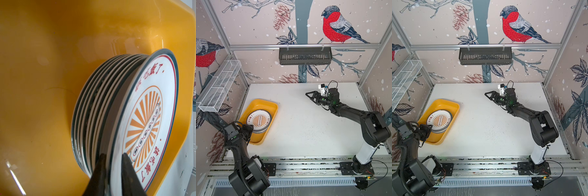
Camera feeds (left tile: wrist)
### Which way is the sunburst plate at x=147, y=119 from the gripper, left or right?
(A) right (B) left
A

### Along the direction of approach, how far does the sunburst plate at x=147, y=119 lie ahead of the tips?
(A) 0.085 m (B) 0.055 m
B

